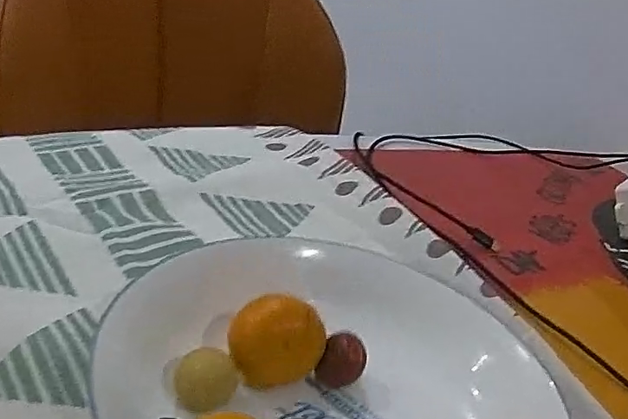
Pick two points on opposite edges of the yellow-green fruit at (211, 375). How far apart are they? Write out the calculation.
Real size: about 2.6 cm
Edge pixels: (176, 393), (233, 364)
Apparent size = sqrt((233 - 176)^2 + (393 - 364)^2) = 64 px
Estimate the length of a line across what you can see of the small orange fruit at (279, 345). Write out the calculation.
Real size: about 4.1 cm
Edge pixels: (258, 298), (295, 381)
Apparent size = sqrt((295 - 258)^2 + (381 - 298)^2) = 91 px
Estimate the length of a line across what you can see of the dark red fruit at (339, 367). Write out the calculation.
Real size: about 2.7 cm
Edge pixels: (331, 388), (354, 334)
Apparent size = sqrt((354 - 331)^2 + (388 - 334)^2) = 59 px
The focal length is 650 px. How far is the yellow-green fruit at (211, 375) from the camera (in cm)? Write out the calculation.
Depth = focal length * real size / apparent size = 650 * 2.6 / 64 = 26.4 cm
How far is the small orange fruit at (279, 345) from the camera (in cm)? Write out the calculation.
Depth = focal length * real size / apparent size = 650 * 4.1 / 91 = 29.3 cm
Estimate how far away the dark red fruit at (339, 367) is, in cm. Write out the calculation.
Depth = focal length * real size / apparent size = 650 * 2.7 / 59 = 29.7 cm
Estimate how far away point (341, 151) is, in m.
0.572
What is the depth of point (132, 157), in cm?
46.7
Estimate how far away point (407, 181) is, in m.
0.539
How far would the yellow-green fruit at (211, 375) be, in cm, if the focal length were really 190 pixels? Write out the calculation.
Depth = focal length * real size / apparent size = 190 * 2.6 / 64 = 7.7 cm
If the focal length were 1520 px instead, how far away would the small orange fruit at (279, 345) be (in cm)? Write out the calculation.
Depth = focal length * real size / apparent size = 1520 * 4.1 / 91 = 68.5 cm
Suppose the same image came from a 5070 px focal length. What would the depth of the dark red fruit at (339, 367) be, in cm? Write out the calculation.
Depth = focal length * real size / apparent size = 5070 * 2.7 / 59 = 232.0 cm
